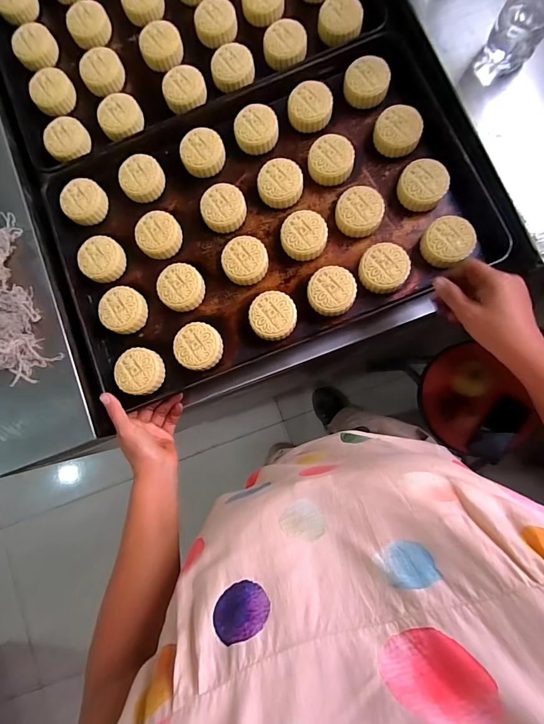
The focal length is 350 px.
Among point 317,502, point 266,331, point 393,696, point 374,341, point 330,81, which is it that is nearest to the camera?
point 393,696

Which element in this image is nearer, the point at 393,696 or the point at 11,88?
the point at 393,696

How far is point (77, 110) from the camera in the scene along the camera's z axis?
1.949 feet

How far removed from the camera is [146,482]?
17.03 inches

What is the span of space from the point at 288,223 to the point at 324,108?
0.189 meters

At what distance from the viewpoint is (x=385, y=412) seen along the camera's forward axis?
1.306 metres

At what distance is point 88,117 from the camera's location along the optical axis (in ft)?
1.934

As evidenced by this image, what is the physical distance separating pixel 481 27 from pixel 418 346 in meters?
0.824

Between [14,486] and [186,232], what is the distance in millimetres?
1453

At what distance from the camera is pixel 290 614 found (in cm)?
20.7

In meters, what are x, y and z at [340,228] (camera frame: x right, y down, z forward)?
(0.101, -0.196, 0.517)

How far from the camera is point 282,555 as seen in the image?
24.2cm

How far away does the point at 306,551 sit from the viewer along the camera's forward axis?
0.243m

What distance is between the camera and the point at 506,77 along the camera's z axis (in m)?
0.498

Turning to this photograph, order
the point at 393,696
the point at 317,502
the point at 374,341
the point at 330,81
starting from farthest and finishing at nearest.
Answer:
the point at 374,341 > the point at 330,81 > the point at 317,502 > the point at 393,696

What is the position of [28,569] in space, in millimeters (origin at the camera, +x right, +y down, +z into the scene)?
(-986, 840, 1428)

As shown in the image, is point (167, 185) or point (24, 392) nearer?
point (24, 392)

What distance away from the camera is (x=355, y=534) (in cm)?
24.2

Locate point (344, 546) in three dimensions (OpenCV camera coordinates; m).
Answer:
(0.049, 0.125, 0.239)

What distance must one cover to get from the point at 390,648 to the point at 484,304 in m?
0.326

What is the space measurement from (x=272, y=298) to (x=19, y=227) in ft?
1.333

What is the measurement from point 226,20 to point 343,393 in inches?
43.01

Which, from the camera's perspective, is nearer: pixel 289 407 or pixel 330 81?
pixel 330 81
